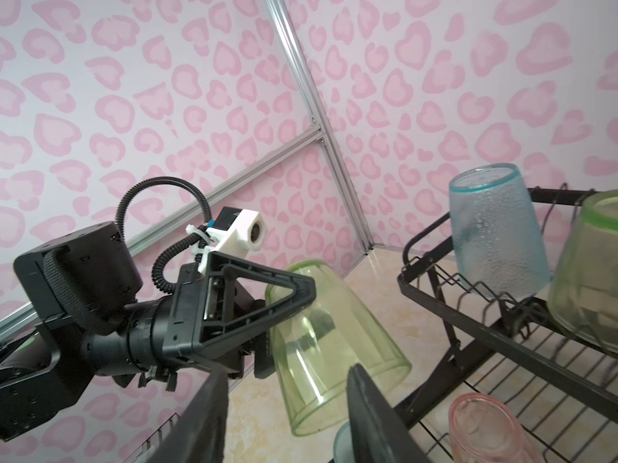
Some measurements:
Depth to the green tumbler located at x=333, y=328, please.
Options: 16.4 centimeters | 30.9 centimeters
16.4 centimeters
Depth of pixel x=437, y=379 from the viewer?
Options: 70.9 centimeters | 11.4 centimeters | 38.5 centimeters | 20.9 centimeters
38.5 centimeters
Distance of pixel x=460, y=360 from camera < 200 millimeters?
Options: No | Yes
No
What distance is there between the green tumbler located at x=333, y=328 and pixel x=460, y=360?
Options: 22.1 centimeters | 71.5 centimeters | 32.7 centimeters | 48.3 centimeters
32.7 centimeters
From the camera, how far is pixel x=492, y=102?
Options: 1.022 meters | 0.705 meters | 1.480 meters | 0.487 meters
0.487 meters
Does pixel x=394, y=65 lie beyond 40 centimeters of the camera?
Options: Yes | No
Yes
